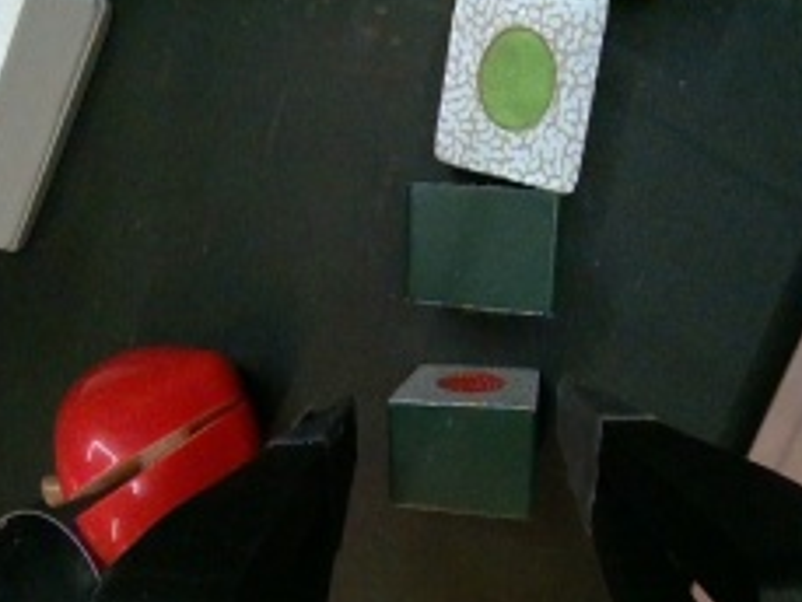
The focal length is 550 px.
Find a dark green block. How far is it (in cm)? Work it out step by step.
Pixel: (492, 250)
Endpoints: (411, 244), (554, 253)
Size in pixels = √((554 − 411)² + (253 − 244)²) = 143 px
True size ≈ 3.5 cm
Distance = focal length × true size / size in pixels = 550 × 3.5 / 143 = 13.5 cm
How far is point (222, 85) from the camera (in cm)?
19.1
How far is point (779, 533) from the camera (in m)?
0.08
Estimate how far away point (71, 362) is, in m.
0.22
